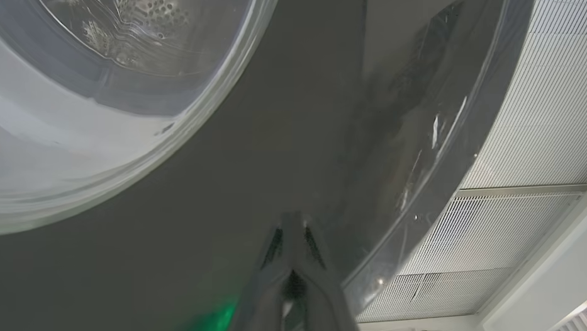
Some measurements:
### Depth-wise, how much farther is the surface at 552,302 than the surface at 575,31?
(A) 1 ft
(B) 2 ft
(B)

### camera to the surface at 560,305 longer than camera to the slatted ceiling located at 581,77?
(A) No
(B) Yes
(B)

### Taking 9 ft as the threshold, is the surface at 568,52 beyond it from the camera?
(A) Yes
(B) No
(B)

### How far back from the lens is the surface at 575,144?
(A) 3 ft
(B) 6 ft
(B)

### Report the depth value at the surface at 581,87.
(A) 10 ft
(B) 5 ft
(B)

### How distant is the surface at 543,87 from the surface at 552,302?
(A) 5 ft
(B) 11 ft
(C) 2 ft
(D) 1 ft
(A)

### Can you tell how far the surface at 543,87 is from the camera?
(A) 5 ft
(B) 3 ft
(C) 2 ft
(A)

